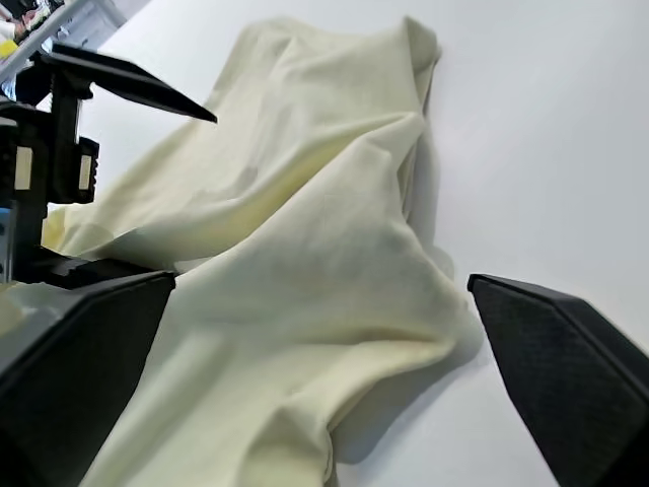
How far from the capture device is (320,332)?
0.395 feet

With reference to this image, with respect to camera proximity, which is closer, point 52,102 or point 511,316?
point 511,316

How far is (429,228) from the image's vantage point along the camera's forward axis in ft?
0.429

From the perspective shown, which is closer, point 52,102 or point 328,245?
point 328,245

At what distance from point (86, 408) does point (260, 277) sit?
6.6cm

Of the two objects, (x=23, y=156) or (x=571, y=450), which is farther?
(x=23, y=156)

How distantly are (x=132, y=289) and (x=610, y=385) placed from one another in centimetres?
10.3

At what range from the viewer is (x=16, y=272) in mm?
156

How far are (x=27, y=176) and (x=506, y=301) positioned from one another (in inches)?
8.53

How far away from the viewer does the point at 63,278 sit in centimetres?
16.0

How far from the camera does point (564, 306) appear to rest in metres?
0.064

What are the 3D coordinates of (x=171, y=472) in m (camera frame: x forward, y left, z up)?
(0.123, 0.061, -0.085)

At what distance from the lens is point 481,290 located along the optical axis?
100 millimetres

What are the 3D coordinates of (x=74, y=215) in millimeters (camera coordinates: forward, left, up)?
(260, 211, 38)

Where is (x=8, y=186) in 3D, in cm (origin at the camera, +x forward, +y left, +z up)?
(14.6, 15.2, 3.6)

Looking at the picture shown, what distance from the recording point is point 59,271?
16.2cm

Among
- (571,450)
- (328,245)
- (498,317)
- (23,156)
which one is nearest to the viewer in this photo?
(571,450)

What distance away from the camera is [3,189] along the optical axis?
145 mm

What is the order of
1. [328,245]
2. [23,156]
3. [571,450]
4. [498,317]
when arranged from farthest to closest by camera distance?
[23,156]
[328,245]
[498,317]
[571,450]

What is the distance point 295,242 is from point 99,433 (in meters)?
0.075

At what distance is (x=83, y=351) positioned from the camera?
2.48 inches

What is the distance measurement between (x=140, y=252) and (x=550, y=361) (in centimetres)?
18.8

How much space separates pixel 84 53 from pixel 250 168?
3.90 inches
